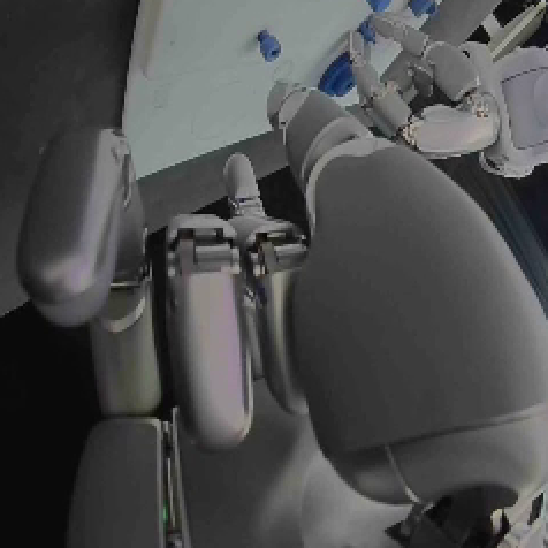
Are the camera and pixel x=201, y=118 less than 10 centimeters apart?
No
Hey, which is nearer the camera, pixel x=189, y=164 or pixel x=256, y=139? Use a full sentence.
When pixel x=189, y=164 and pixel x=256, y=139 are compared by distance to the camera, the closer is pixel x=189, y=164.
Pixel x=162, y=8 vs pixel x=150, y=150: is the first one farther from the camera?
No
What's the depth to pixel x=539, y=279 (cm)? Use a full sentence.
Relative to the camera, pixel x=539, y=279 sits at a depth of 201.9 centimeters.
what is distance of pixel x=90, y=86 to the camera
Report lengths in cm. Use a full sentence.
Relative to the camera, pixel x=90, y=86 sits at a depth of 14.8 centimeters.
